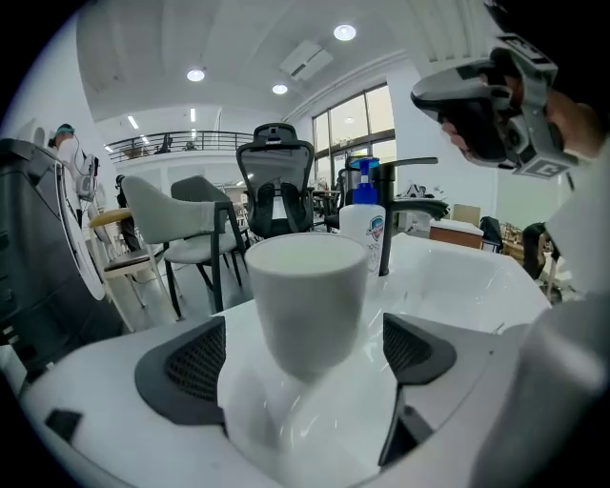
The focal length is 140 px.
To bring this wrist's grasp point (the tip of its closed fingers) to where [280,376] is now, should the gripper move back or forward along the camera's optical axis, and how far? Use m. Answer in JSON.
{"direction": "back", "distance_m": 0.025}

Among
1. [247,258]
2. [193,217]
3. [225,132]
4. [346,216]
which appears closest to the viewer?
[247,258]

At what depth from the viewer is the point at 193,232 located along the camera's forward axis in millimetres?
452

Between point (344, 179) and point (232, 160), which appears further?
point (232, 160)

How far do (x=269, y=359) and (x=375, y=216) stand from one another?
0.18 metres

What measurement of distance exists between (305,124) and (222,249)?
6432 mm

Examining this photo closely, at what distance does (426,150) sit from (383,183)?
12.648ft

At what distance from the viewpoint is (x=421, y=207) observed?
165mm

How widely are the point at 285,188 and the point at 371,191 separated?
2.992 ft

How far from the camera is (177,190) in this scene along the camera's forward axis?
2.233 ft

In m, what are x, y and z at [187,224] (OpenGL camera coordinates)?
(-0.428, 0.074, -0.428)

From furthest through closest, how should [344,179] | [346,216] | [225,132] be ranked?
[225,132] → [344,179] → [346,216]

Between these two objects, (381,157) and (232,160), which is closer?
(381,157)

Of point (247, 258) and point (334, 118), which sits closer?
point (247, 258)

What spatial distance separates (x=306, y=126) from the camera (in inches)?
189.31

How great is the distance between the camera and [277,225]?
985 millimetres

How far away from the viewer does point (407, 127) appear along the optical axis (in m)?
2.41

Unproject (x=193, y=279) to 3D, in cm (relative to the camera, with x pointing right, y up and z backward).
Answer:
(-106.9, -32.8, -113.0)

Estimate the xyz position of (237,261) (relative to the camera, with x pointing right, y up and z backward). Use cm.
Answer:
(-76.2, -18.5, -149.9)

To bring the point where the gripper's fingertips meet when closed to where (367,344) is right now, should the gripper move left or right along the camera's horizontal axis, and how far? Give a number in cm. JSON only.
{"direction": "right", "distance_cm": 4.8}

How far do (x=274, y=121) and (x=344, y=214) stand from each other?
691.8 centimetres

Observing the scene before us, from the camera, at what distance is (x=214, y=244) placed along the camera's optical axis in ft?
1.70

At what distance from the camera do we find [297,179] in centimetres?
96.6

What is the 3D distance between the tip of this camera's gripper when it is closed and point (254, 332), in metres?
0.07

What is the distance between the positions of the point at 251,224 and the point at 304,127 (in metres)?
5.95

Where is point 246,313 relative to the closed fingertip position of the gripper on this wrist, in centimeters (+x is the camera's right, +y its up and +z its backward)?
(-7.5, -2.3, -3.5)

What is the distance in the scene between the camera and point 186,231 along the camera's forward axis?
17.03 inches
